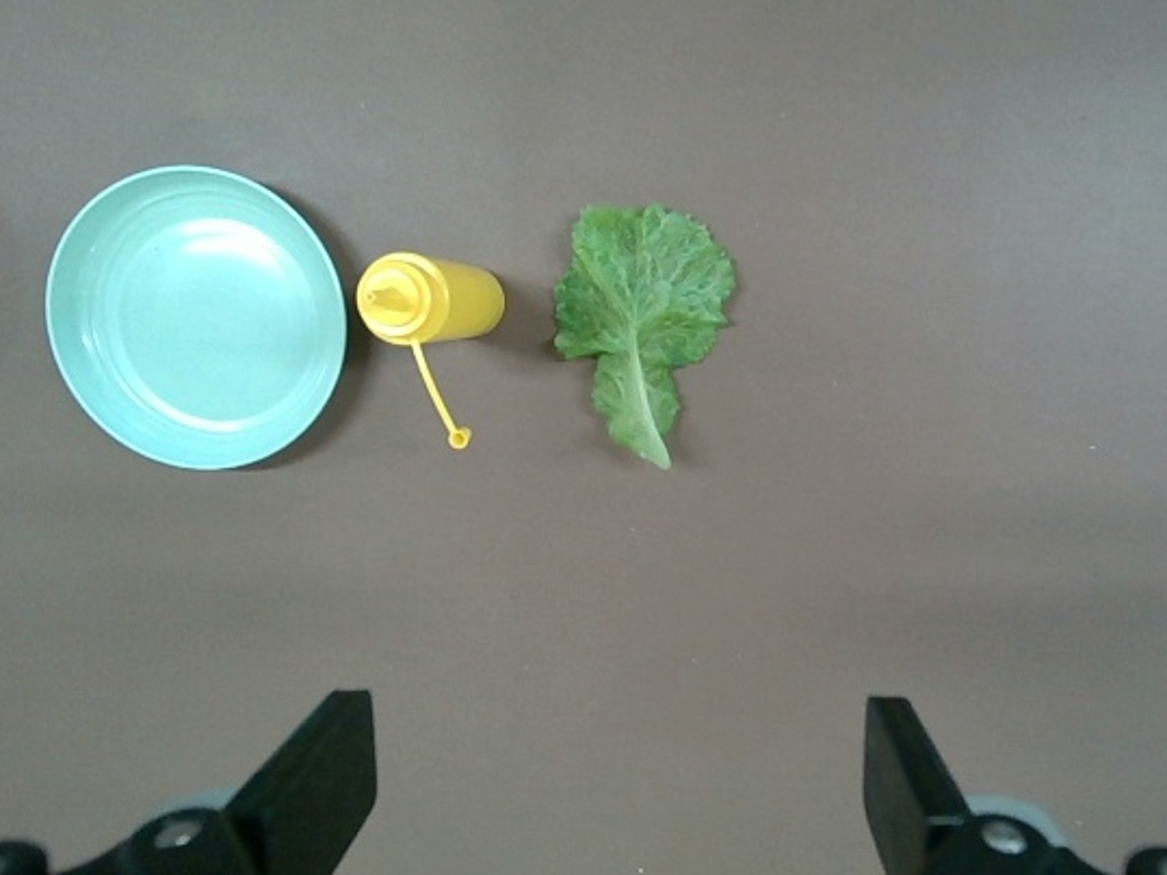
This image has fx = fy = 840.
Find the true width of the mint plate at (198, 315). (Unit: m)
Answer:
0.195 meters
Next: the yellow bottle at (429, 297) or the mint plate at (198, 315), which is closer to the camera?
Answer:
The yellow bottle
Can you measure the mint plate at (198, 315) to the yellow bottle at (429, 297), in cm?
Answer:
24.9 centimeters
